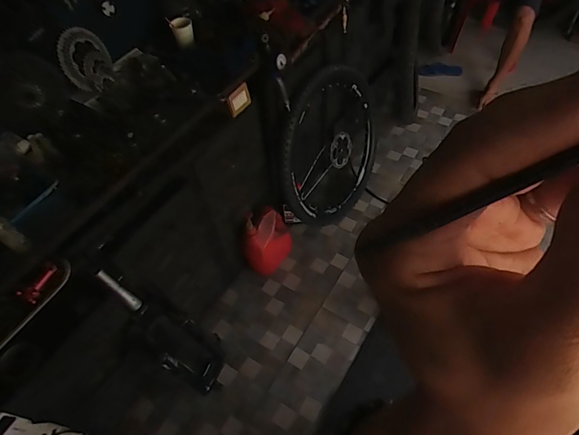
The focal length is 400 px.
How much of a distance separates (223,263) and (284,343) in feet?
1.356

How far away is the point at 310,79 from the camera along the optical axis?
5.034 ft

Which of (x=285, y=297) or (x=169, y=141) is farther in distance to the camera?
(x=285, y=297)

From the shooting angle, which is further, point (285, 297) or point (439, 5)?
point (439, 5)

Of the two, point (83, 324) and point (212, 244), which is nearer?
point (83, 324)

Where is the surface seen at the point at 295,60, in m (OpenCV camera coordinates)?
(0.022, -0.551, 1.393)

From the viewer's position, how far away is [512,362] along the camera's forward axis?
0.109 m

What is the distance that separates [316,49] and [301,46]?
0.259 feet

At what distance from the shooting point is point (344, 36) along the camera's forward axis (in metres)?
1.668

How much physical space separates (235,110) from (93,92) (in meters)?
0.433

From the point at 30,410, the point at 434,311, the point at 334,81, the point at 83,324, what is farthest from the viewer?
the point at 334,81

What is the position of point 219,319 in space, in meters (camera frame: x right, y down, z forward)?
(-0.305, 0.448, 1.736)

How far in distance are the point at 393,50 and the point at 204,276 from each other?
1.621 m

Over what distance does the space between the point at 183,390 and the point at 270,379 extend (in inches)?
13.14

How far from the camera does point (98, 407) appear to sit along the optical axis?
1351 millimetres

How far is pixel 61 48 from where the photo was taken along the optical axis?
3.529ft

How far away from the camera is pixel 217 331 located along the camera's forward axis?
1701mm

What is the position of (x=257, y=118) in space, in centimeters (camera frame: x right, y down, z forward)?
(-11.6, -35.7, 143.4)

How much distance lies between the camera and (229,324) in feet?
5.719

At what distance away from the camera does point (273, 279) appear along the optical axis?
181.8 centimetres

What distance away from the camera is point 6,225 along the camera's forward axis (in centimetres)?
79.5

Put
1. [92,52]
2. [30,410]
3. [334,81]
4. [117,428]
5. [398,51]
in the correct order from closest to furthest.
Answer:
[30,410], [92,52], [117,428], [334,81], [398,51]

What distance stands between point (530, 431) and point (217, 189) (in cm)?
131.8
